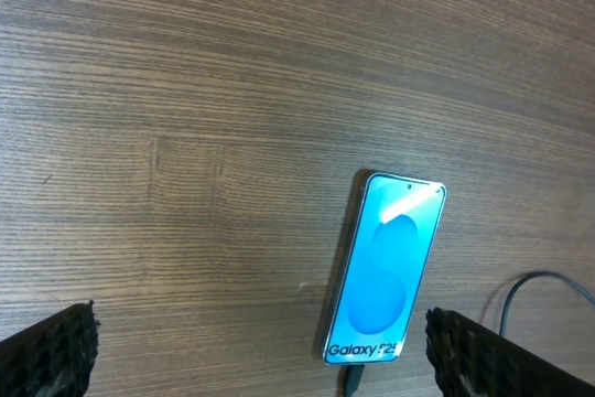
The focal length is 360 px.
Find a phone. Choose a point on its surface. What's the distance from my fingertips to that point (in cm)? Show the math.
Where the fingertips would meet: at (265, 326), depth ≈ 9.5 cm
Phone: at (402, 200), depth ≈ 25.1 cm
Forward = object depth - fingertip depth = 25.1 - 9.5 = 15.6 cm
Right of the fingertips ≈ 9.5 cm
Down from the fingertips ≈ -3.4 cm
Total distance = √(forward² + right² + down²) = √(15.6² + 9.5² + (-3.4)²) = 18.6 cm
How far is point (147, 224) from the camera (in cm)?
20.4
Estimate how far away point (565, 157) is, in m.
0.31
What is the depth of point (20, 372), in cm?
6.8
